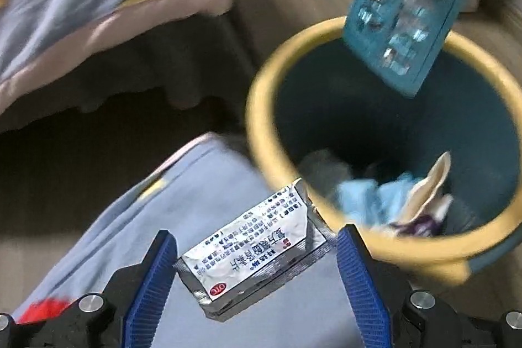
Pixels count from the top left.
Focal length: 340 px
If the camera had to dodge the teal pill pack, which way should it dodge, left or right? Left.
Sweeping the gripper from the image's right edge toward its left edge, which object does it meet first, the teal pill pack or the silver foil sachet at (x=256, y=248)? The teal pill pack.
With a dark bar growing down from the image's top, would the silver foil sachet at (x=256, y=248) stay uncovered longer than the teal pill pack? Yes.
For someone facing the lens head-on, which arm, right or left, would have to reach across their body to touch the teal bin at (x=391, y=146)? Right.
